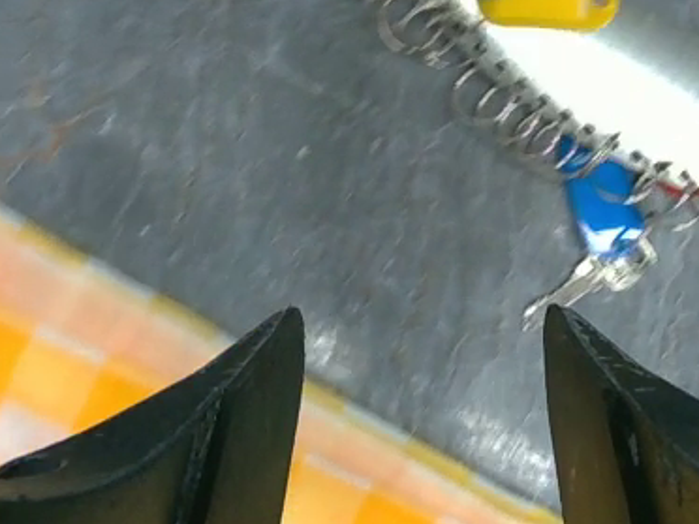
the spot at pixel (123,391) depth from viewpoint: 11 inches
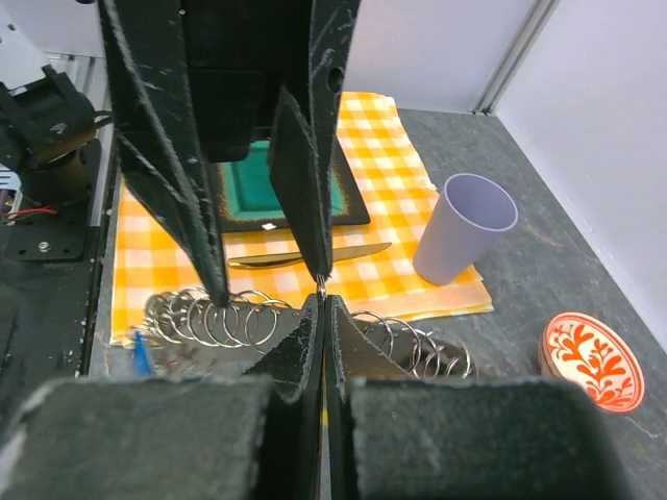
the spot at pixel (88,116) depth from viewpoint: 16 inches
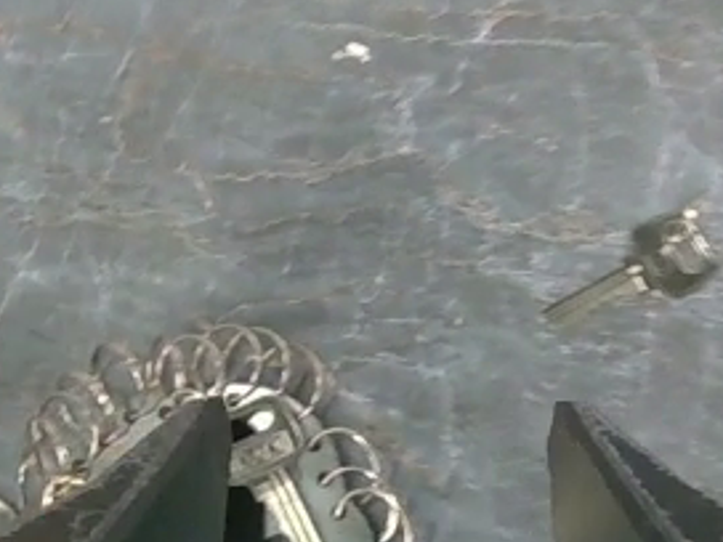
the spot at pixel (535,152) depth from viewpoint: 12 inches
